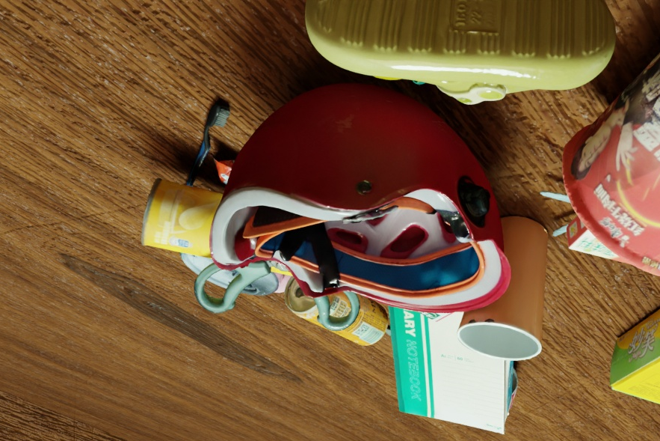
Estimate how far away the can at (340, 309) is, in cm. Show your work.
Edge pixels: (285, 287), (385, 332)
True span ≈ 13.0 cm
Span in the image = √((385 − 285)² + (332 − 287)²) = 110 px
Focal length ≈ 690 px
Distance = focal length × true span / span in the image = 690 × 13.0 / 110 = 81.5 cm
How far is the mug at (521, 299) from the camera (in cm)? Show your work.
Edge pixels: (507, 216), (499, 359)
True span ≈ 13.6 cm
Span in the image = √((507 − 499)² + (359 − 216)²) = 143 px
Distance = focal length × true span / span in the image = 690 × 13.6 / 143 = 65.6 cm
